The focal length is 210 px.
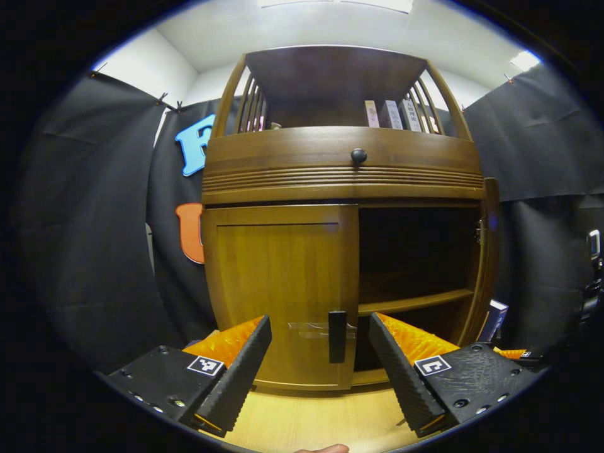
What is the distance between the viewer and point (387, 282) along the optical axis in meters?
0.447

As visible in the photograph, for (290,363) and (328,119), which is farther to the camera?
(328,119)

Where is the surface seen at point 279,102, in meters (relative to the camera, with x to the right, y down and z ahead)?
(-0.111, -0.571, 0.672)

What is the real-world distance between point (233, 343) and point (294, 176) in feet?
0.898

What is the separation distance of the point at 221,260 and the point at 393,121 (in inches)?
25.54

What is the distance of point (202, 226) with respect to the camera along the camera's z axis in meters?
0.318

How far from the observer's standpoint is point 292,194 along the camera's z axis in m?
0.308

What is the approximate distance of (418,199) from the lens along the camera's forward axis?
0.295 metres

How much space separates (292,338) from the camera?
0.324 metres

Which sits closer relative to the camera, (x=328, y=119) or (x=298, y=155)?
(x=298, y=155)

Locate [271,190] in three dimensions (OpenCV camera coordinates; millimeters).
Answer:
(-49, -64, 310)

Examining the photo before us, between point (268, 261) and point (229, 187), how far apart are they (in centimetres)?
15.4

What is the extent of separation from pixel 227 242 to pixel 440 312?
579mm

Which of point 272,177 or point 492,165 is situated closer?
point 272,177

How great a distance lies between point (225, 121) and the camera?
0.360m

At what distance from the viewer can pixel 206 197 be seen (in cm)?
31.7

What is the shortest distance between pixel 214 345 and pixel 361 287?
40.4cm

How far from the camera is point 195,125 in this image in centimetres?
80.4

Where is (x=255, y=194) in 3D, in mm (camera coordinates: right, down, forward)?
(-75, -57, 312)

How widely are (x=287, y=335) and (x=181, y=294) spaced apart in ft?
2.412

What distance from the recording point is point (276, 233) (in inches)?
12.38
